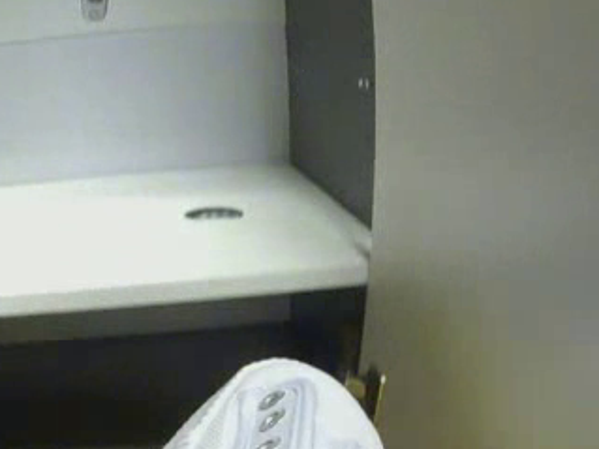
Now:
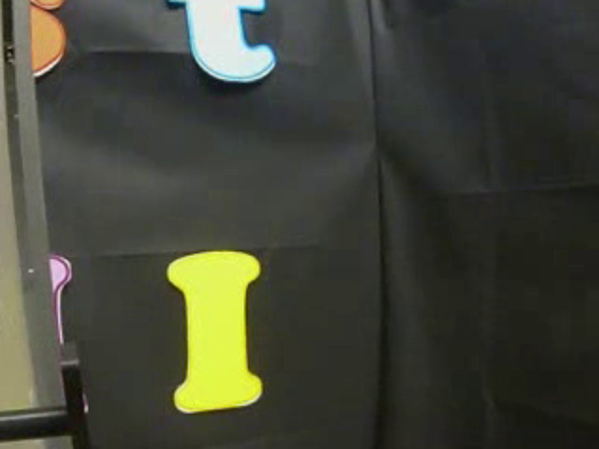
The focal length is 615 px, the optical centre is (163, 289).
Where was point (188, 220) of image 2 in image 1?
out of view
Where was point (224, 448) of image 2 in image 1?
hidden
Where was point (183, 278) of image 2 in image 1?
hidden
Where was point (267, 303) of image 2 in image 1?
hidden
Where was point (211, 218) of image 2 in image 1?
out of view
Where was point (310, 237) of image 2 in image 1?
out of view
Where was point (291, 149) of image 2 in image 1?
out of view
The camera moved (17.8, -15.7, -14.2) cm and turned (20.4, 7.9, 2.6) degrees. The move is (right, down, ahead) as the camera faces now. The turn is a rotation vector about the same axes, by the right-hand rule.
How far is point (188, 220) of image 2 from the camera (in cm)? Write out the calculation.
Match in image 1: out of view, so can't triangulate
Estimated depth: about 106.2 cm
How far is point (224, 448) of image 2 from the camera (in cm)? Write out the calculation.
Match in image 1: hidden, so can't triangulate
Estimated depth: about 110.1 cm
